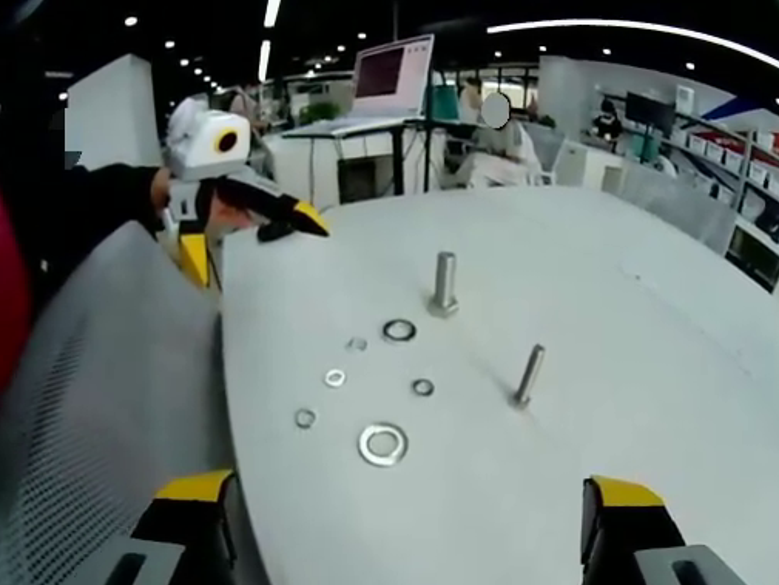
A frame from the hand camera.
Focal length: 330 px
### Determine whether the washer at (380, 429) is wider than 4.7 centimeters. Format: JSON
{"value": false}

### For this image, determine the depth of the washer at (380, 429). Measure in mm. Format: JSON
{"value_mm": 234}

